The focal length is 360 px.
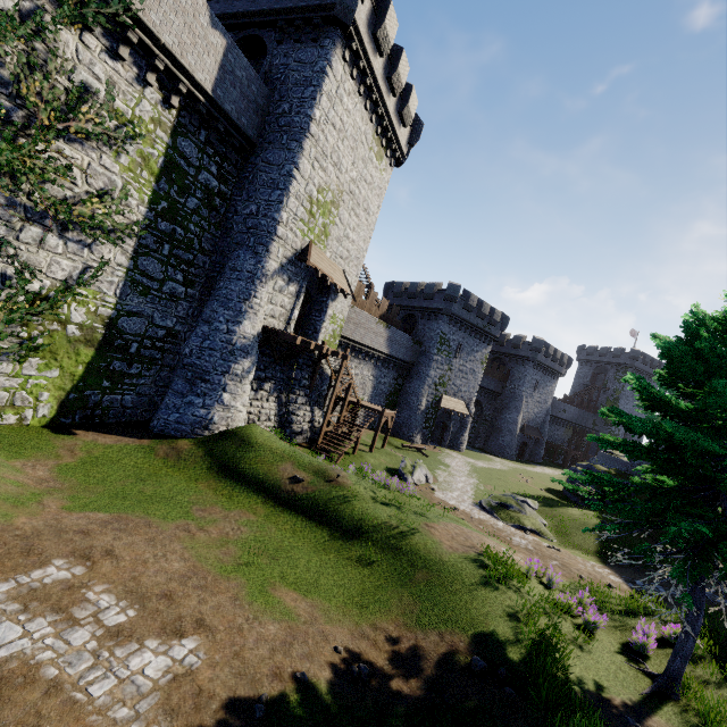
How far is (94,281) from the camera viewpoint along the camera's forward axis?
1303 cm

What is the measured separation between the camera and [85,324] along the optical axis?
43.2 ft

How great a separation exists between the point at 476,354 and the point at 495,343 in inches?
538

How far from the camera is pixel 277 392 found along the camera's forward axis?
20.5m

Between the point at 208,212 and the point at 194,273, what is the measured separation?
2.78 m

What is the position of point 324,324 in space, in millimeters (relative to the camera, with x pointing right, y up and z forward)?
(-2406, 2406, 22312)

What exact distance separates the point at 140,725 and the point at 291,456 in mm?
11044

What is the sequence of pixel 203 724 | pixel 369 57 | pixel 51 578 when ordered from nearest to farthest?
1. pixel 203 724
2. pixel 51 578
3. pixel 369 57

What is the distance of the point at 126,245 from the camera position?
1368 centimetres

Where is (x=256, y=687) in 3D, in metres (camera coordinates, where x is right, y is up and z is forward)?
(-1.77, -5.36, 6.01)

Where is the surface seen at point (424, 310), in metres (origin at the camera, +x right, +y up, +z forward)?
(6.69, 5.82, 40.03)

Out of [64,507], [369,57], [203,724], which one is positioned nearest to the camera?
[203,724]

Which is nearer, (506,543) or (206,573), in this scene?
(206,573)

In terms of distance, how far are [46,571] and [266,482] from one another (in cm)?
740

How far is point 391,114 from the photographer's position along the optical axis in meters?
21.9

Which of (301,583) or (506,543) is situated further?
(506,543)

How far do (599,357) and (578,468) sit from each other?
142 feet

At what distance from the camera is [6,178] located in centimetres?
997

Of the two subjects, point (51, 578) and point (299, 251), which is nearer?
point (51, 578)

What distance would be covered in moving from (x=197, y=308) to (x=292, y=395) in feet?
23.6

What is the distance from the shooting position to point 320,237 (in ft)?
64.8

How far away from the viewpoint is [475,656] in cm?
765

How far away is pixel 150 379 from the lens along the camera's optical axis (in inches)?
637
